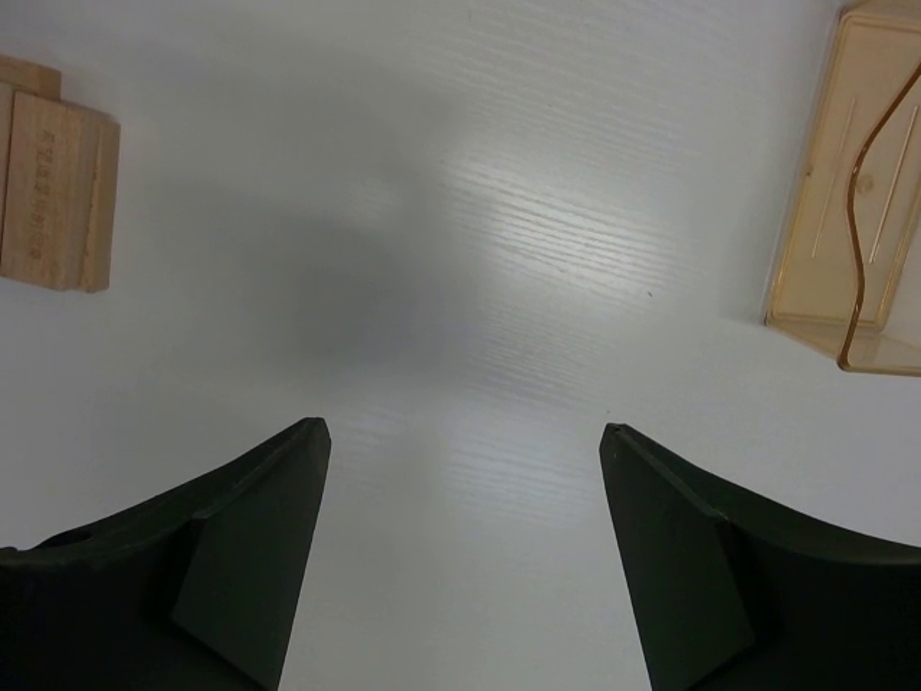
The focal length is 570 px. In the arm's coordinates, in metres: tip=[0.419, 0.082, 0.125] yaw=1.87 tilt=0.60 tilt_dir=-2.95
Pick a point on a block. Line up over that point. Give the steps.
Block: at (55, 136)
Spot straight below the gripper: (442, 326)
Offset right in the picture ≈ -0.152 m
Offset up in the picture ≈ 0.085 m
Picture right, in the arm's axes = (cos(yaw), sin(yaw)) = (cos(1.87), sin(1.87)) = (-0.295, 0.956)
Picture up, in the arm's axes = (-sin(yaw), cos(yaw)) = (-0.956, -0.295)
Move = offset right · picture right + offset up · picture up = -0.152 · (-0.295, 0.956) + 0.085 · (-0.956, -0.295) = (-0.036, -0.170) m
Goal = tip + move = (0.419, 0.082) + (-0.036, -0.170) = (0.383, -0.088) m
Length of the move = √((-0.036)² + (-0.170)²) = 0.174 m
Lined up before moving (within 0.02 m)? 0.174 ≥ 0.02, so no
